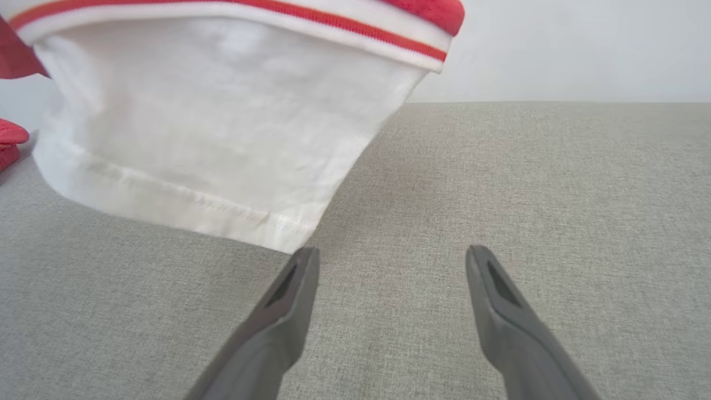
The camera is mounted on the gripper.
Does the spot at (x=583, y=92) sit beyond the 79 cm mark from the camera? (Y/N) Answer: N
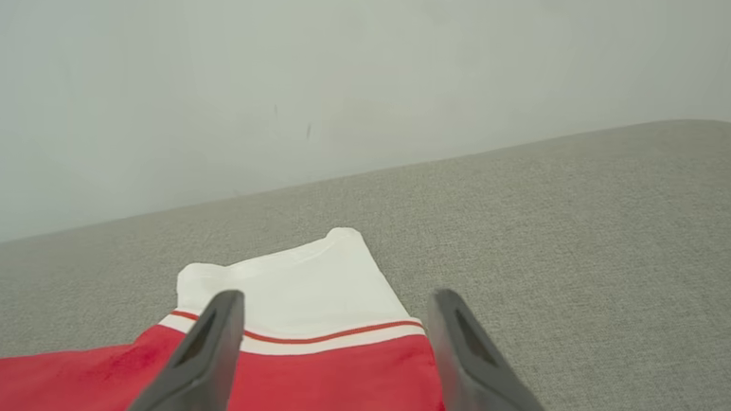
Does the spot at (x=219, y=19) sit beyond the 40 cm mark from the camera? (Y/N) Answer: Y
